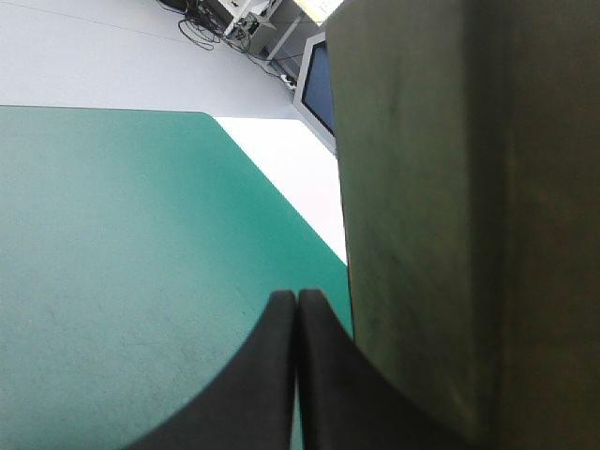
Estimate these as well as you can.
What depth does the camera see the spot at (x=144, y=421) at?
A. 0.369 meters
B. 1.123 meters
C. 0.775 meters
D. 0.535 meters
A
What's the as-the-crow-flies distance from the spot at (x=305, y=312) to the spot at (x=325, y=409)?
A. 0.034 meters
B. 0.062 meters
A
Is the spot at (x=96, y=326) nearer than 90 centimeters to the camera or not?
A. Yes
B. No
A
